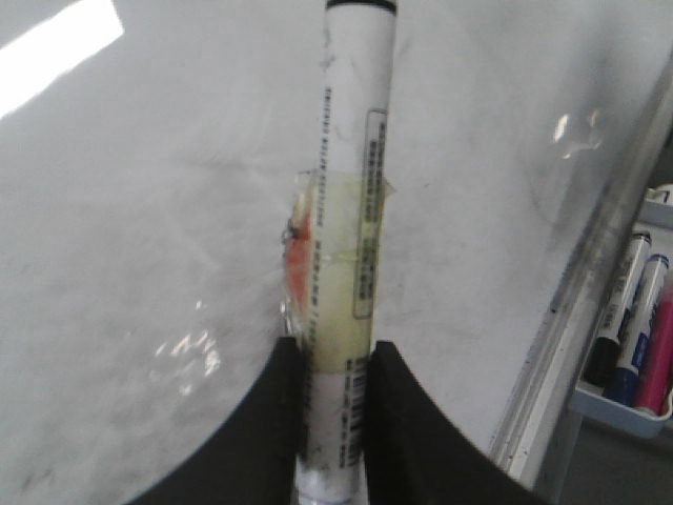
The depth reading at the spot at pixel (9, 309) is 12.3 centimetres.
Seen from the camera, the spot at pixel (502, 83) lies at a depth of 23.7 centimetres.
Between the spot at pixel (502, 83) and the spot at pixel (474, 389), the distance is 13.8 centimetres.
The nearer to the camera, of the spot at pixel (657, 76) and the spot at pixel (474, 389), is the spot at pixel (474, 389).
